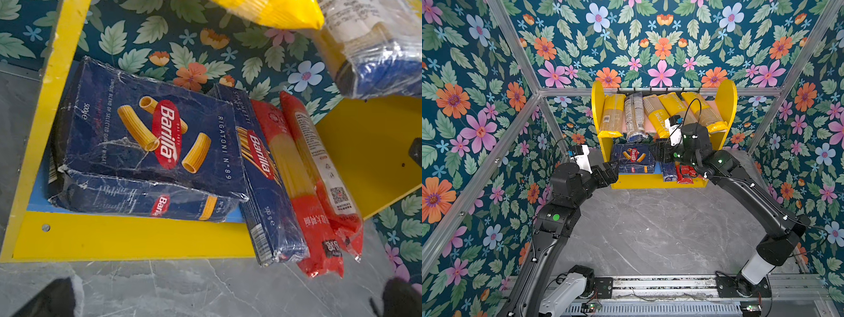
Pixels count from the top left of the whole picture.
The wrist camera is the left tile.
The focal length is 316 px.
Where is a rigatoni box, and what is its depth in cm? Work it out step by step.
Location: (149, 144)
Edge pixels: (146, 215), (156, 81)
Span in the image = √((156 - 146)² + (215 - 81)²) = 134 px
Physical span ≈ 15.0 cm
Distance = focal length · physical span / span in the image = 316 · 15.0 / 134 = 35.4 cm
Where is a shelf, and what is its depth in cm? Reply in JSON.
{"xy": [76, 16], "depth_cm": 17.0}
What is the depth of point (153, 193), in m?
0.311
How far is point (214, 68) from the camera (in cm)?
66.8
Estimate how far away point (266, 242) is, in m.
0.386
